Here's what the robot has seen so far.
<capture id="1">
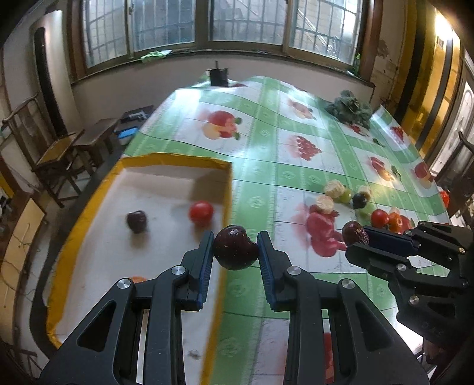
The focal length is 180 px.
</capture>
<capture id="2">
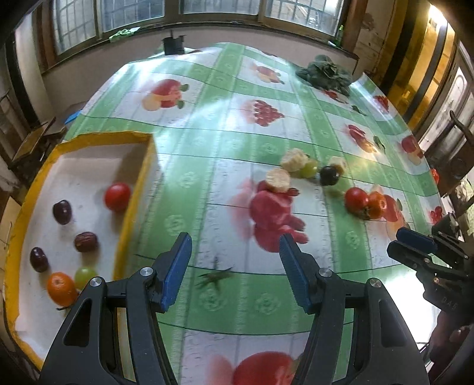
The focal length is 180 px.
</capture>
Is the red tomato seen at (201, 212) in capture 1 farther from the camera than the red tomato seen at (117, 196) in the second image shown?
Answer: yes
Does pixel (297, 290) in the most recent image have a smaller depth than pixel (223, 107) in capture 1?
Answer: yes
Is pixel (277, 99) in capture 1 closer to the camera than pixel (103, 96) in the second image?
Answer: no
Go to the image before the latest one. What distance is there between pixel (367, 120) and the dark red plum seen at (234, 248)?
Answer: 0.683 m
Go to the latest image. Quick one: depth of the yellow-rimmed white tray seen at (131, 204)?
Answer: 0.136 m
